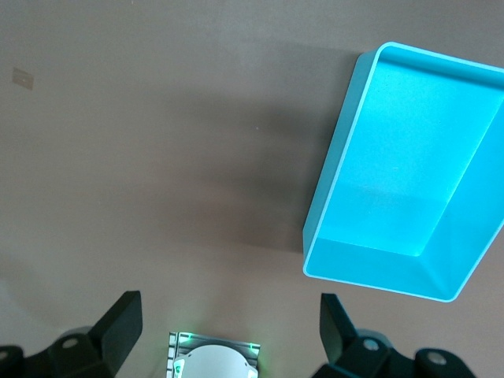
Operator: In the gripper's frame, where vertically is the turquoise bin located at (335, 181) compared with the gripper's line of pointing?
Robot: up by 4.4cm
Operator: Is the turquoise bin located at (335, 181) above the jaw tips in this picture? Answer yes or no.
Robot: yes
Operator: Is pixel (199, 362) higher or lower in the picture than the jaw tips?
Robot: lower
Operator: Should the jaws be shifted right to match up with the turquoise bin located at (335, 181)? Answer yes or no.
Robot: yes
